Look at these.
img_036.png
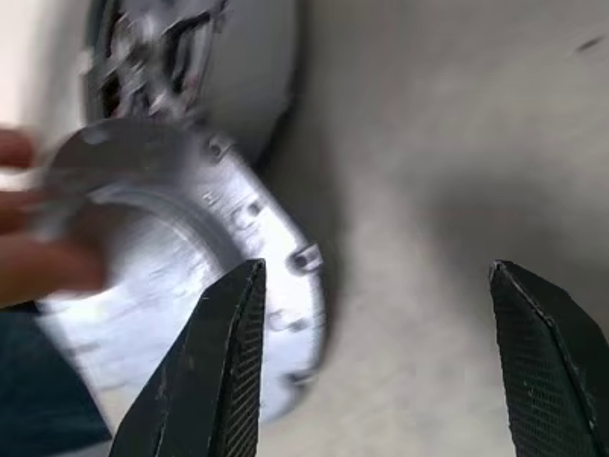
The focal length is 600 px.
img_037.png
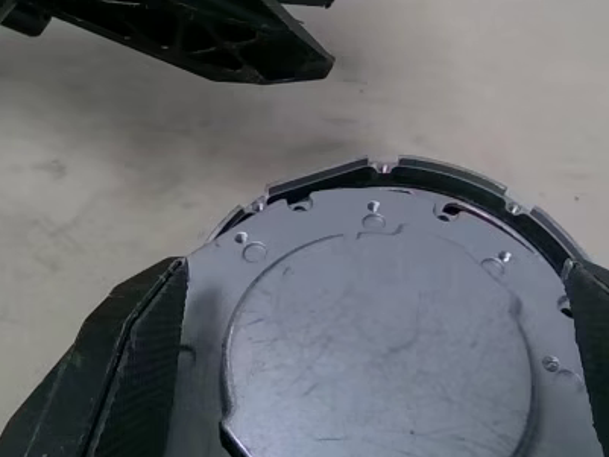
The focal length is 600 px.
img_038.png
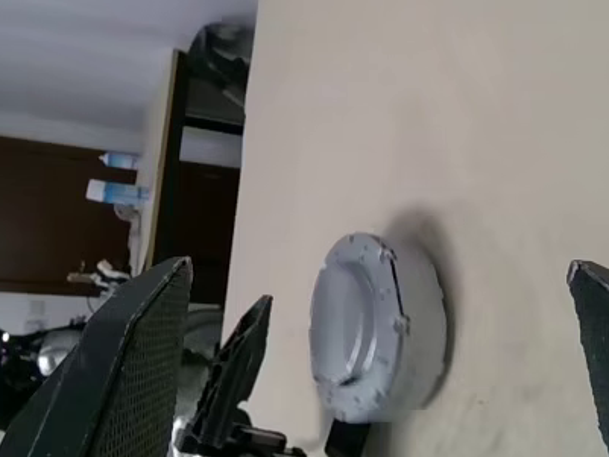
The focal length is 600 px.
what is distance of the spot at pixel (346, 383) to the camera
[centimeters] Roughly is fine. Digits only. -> 28
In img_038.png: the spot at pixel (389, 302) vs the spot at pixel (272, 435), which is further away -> spot at pixel (272, 435)
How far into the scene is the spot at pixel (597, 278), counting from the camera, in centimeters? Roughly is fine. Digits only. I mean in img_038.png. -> 9
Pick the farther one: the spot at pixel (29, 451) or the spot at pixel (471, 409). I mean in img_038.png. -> spot at pixel (471, 409)
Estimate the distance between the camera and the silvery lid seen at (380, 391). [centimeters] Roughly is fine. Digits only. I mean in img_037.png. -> 10
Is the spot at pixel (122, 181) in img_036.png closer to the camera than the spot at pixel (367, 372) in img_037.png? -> No.
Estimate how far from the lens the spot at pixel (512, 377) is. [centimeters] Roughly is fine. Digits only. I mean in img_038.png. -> 23
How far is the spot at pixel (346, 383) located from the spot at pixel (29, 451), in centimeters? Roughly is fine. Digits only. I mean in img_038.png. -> 23
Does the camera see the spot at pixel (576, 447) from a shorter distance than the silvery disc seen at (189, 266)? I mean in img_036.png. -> Yes.
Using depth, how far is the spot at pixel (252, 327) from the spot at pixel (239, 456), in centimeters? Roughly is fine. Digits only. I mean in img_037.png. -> 2
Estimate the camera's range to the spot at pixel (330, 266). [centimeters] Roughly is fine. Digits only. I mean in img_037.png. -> 11
